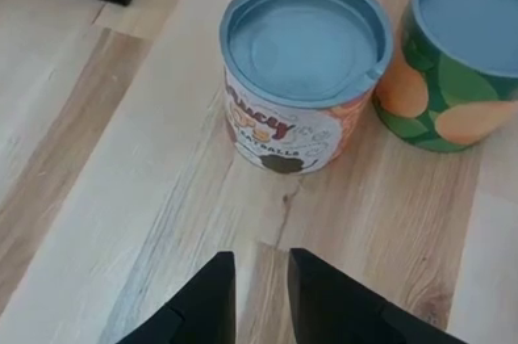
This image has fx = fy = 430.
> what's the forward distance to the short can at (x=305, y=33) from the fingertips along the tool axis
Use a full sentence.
Projected onto the approach axis, the distance from the fingertips to the short can at (x=305, y=33) comes to 84 mm.
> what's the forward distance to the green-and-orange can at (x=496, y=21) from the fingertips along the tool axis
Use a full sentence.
Projected onto the approach axis, the distance from the fingertips to the green-and-orange can at (x=496, y=21) comes to 85 mm.
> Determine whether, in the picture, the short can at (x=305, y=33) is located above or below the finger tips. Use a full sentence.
The short can at (x=305, y=33) appears above the finger tips in the picture.
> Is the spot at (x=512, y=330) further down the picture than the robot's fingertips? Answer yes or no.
Yes.
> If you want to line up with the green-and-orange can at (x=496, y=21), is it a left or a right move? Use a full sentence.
Measured against the claw, the green-and-orange can at (x=496, y=21) lies right.
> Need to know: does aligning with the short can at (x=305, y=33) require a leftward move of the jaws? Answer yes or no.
No.
